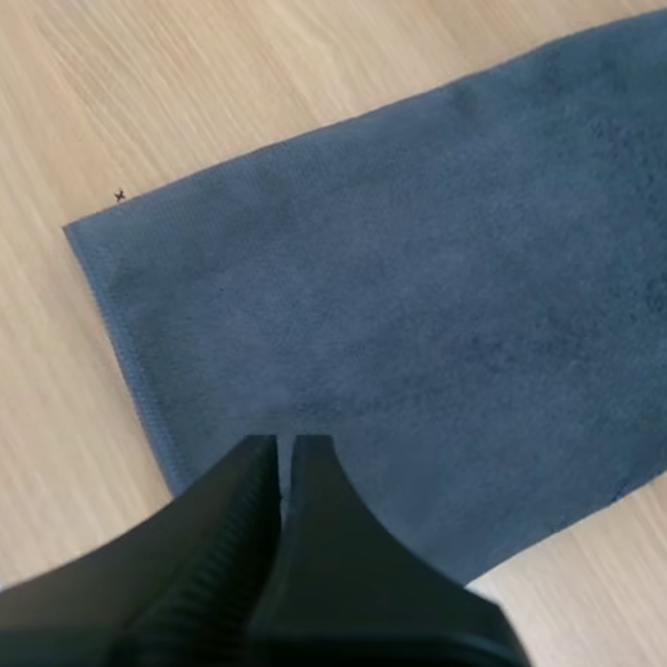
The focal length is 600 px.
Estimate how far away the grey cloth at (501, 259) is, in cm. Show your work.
Actual size ≈ 20.0 cm
Edges: (439, 89), (593, 510)
Size in the image = √((593 - 439)² + (510 - 89)²) = 448 px
Distance from the camera = focal length · actual size / size in the image = 600 · 20.0 / 448 = 26.8 cm
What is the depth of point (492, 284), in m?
0.257
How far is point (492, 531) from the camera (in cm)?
23.0
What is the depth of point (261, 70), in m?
0.273
